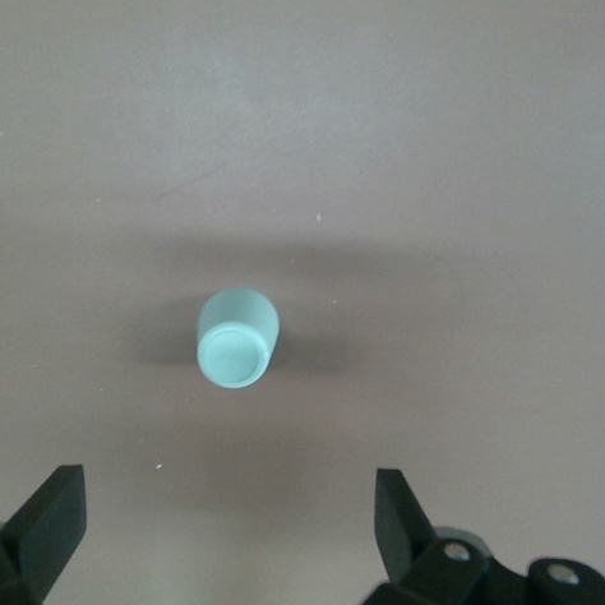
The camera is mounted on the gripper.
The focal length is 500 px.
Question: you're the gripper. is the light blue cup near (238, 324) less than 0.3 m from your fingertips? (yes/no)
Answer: yes

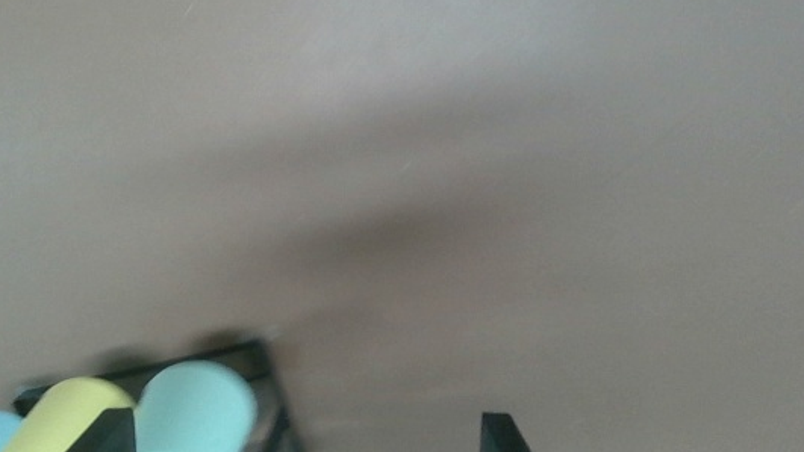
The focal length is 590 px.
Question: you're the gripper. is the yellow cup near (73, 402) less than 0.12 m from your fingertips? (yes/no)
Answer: no

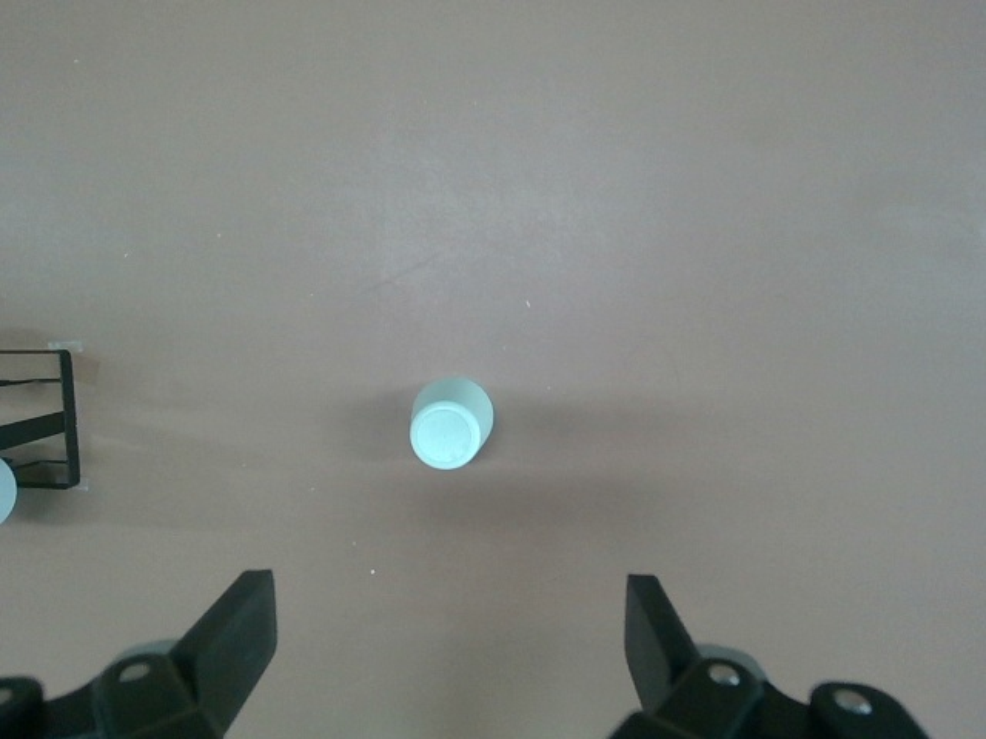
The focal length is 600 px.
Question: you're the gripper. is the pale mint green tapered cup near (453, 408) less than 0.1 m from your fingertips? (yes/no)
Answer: no

